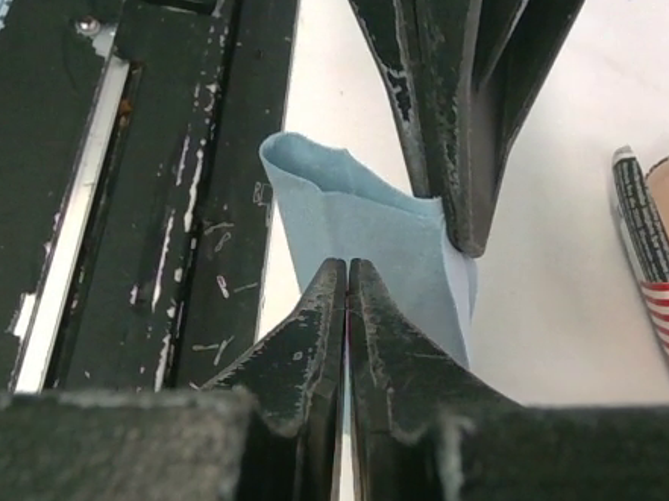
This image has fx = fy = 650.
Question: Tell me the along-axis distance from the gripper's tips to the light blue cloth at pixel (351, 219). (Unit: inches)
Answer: 0.4 in

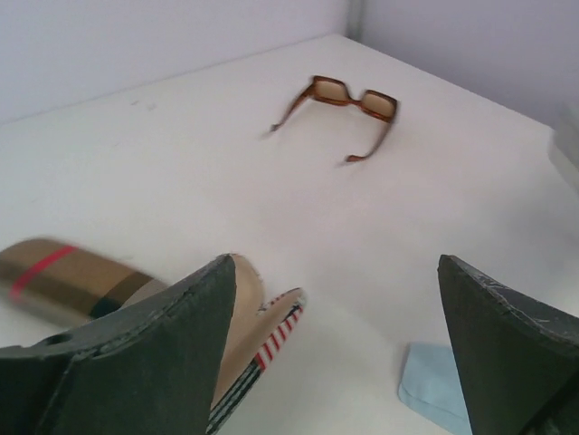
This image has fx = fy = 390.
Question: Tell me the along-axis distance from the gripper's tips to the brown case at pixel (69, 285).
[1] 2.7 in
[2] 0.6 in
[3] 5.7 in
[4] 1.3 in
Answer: 1

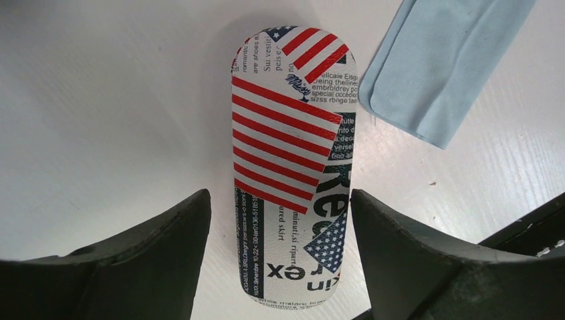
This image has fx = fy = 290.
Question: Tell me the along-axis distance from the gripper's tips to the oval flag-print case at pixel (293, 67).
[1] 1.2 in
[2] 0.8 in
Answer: 1

